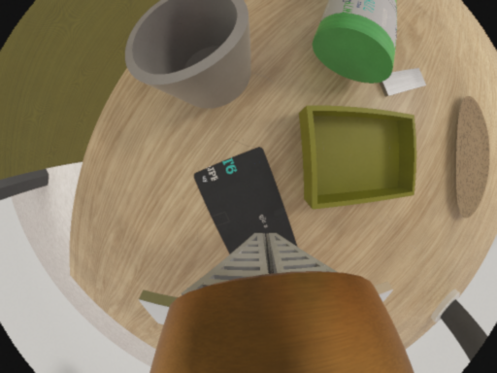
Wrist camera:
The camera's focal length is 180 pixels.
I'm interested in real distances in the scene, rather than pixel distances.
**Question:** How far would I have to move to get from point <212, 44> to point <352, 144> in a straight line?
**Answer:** About 126 mm.

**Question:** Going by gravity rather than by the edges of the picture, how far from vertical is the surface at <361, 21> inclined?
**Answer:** About 73 deg.

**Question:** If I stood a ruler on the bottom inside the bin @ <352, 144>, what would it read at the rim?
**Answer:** About 19 mm.

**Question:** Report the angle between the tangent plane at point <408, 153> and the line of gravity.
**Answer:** About 0 deg.

